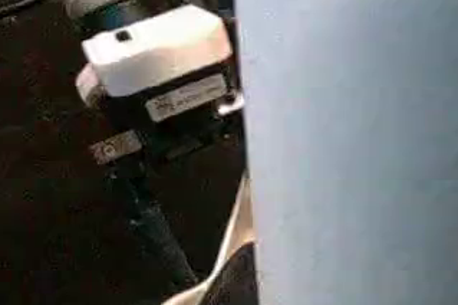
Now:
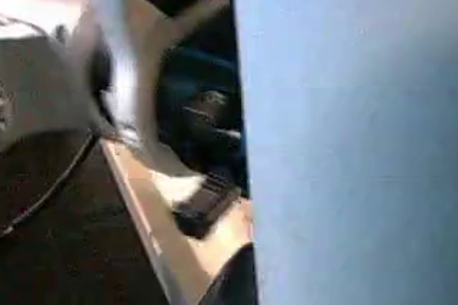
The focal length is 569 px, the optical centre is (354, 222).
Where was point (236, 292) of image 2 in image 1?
on the gripper
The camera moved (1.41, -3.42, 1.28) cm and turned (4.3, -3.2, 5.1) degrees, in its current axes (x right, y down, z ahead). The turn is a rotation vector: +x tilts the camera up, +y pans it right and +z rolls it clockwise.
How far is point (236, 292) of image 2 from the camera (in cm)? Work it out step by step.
Same point in image 1: it moves with the camera, so can't triangulate
Depth ≈ 7.9 cm
